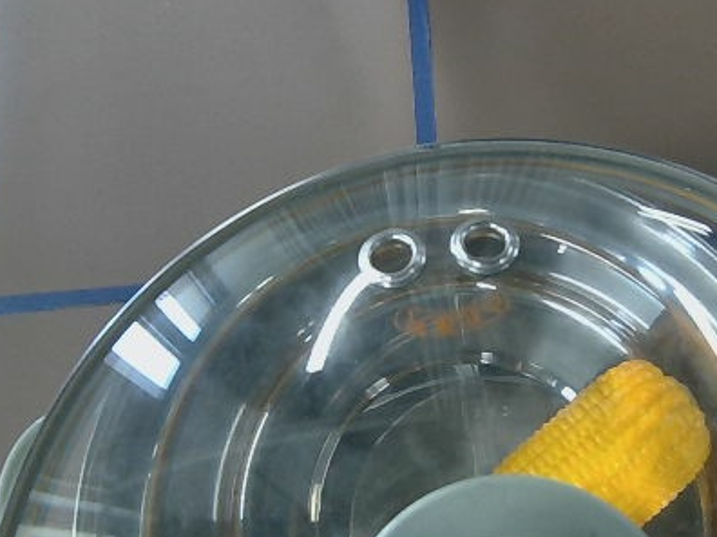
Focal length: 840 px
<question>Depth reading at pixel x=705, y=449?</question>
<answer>Estimated at 25.8 centimeters.</answer>
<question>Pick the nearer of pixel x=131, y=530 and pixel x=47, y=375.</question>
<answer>The closer one is pixel x=131, y=530.</answer>
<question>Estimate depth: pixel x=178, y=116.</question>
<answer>45.5 centimeters from the camera.</answer>
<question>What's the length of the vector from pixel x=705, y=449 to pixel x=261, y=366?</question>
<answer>It's about 14.4 centimeters.</answer>
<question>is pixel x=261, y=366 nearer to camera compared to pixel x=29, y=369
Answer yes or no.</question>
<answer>yes</answer>
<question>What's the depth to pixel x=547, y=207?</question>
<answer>Close to 24.7 centimeters.</answer>
